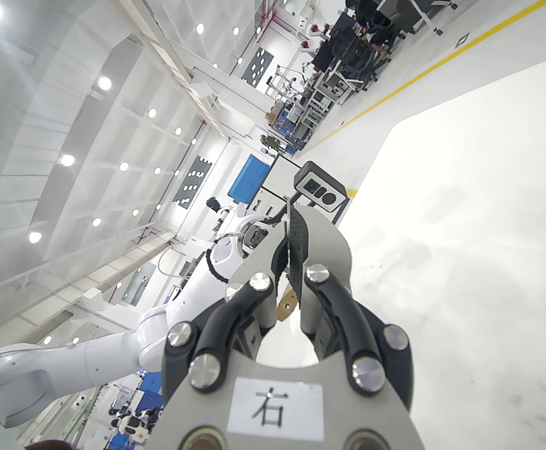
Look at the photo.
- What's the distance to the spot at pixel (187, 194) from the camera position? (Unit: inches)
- Roughly 249.8 in
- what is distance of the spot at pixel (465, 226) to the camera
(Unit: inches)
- Roughly 9.9 in
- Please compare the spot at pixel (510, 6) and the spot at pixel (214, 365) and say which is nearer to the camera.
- The spot at pixel (214, 365)
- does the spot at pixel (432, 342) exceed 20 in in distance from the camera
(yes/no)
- No
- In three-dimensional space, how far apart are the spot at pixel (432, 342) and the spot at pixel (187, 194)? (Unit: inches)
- Roughly 263.3 in
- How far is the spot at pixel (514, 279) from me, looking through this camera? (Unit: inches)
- Roughly 7.2 in
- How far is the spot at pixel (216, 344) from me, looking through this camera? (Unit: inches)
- Roughly 2.7 in
